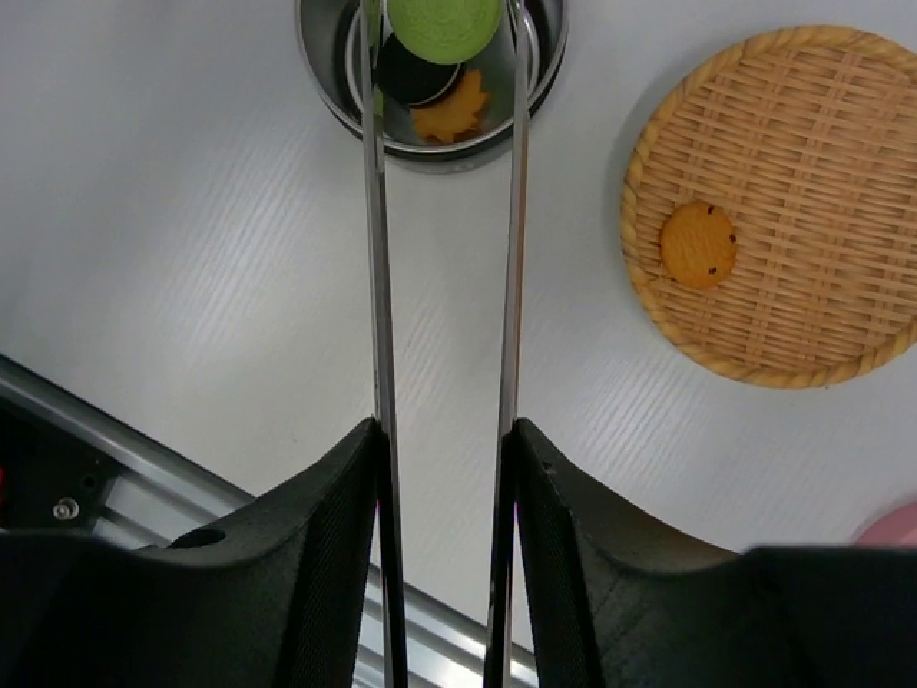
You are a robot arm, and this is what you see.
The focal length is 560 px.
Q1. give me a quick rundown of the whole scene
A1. The gripper points down at a pale table, with its two long metal fingers reaching toward a metal bowl at the top that holds green, black and orange items. To the right is a round woven tray with a small orange-brown disc on it. A metal rail runs along the lower left, and a bit of something pink shows at the right edge.

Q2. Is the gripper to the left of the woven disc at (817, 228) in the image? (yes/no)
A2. yes

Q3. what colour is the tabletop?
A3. It's a pale greyish white.

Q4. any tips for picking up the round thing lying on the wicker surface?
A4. Grip it lightly by its edges, since it looks like a cracker or cookie and could crumble.

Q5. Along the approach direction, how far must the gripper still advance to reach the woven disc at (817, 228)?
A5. approximately 154 mm

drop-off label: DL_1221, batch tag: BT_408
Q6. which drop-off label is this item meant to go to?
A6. DL_1221

